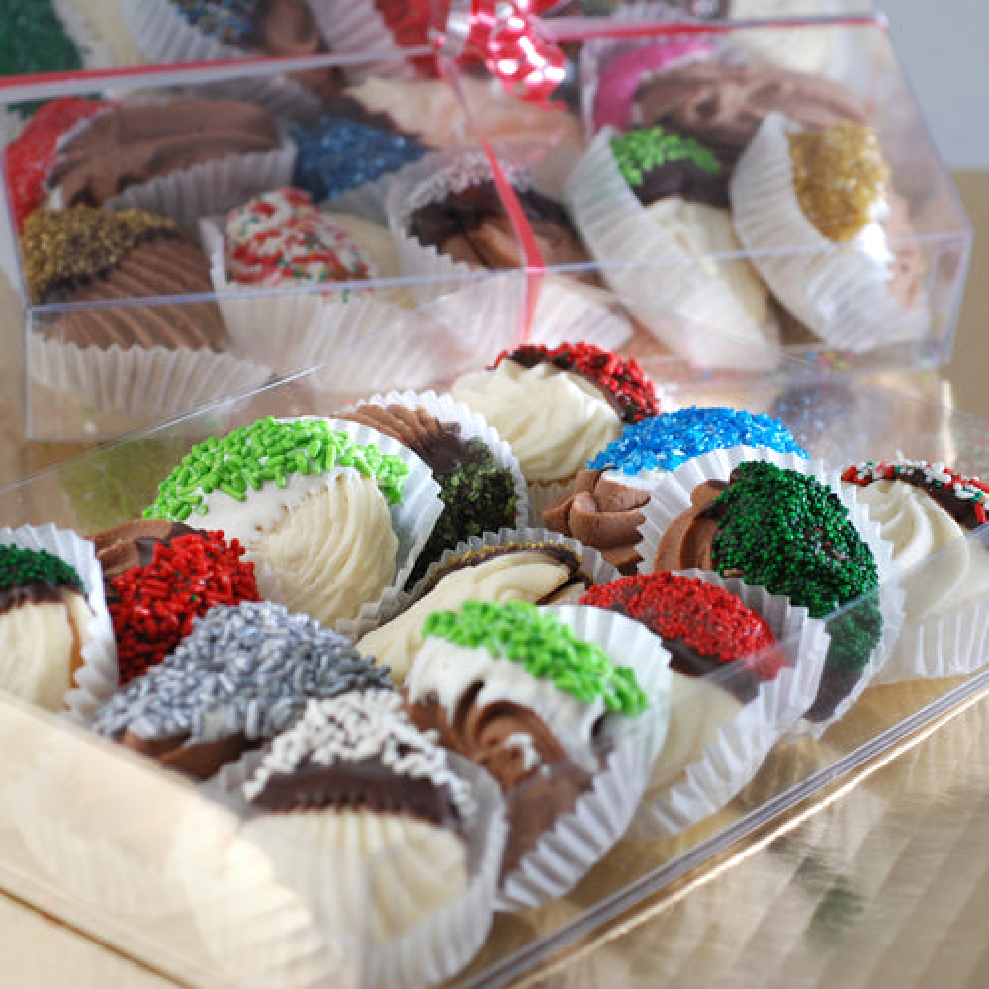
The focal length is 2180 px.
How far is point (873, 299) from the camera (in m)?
0.57
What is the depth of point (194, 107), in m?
0.58
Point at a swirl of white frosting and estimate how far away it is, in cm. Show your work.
Pixel: (455, 594)
Endpoints: (364, 653), (550, 556)
Size in pixels = √((550 − 364)² + (653 − 556)²) = 210 px
Real size ≈ 3.7 cm
Depth = focal length × real size ÷ size in pixels = 2180 × 3.7 ÷ 210 = 38.4 cm
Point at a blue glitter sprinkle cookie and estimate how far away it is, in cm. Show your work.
Pixel: (651, 463)
Endpoints: (552, 529), (768, 416)
Size in pixels = √((768 − 552)² + (529 − 416)²) = 244 px
Real size ≈ 4.7 cm
Depth = focal length × real size ÷ size in pixels = 2180 × 4.7 ÷ 244 = 42.0 cm
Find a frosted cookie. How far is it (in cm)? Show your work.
Pixel: (232, 685)
Endpoints: (101, 732), (347, 641)
Size in pixels = √((347 − 101)² + (732 − 641)²) = 262 px
Real size ≈ 4.2 cm
Depth = focal length × real size ÷ size in pixels = 2180 × 4.2 ÷ 262 = 34.9 cm
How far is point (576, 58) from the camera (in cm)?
60.9
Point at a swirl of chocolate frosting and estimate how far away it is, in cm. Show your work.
Pixel: (740, 101)
Endpoints: (637, 103), (861, 101)
Size in pixels = √((861 − 637)² + (103 − 101)²) = 224 px
Real size ≈ 6.1 cm
Depth = focal length × real size ÷ size in pixels = 2180 × 6.1 ÷ 224 = 59.4 cm
